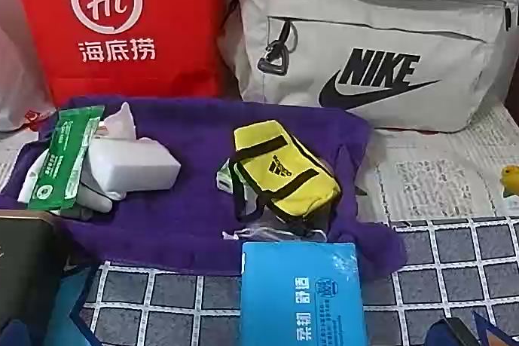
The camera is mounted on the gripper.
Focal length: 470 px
1. Pushing the Nike pouch at x=374, y=35 over toward the yellow pouch at x=286, y=178: right or left, camera view? Format: JSON
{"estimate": "left"}
2. If someone meant to list the yellow pouch at x=286, y=178 and the Nike pouch at x=374, y=35 from right to left but mistakenly went left to right, which would they name first, the yellow pouch at x=286, y=178 or the Nike pouch at x=374, y=35? Format: JSON
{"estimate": "the yellow pouch"}
